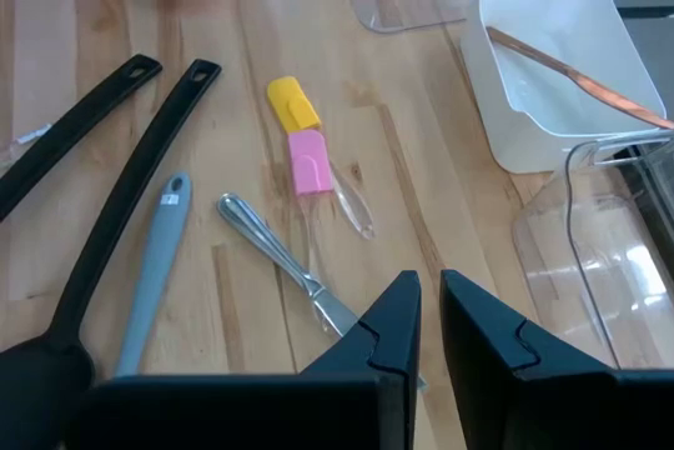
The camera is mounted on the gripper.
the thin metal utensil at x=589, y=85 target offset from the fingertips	Right by 172 mm, up by 42 mm and forward by 307 mm.
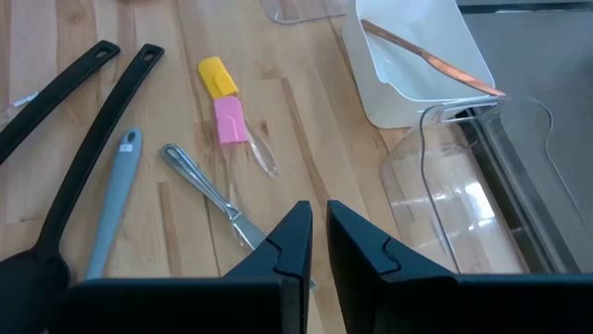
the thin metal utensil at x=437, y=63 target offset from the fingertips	Right by 171 mm, up by 42 mm and forward by 307 mm.
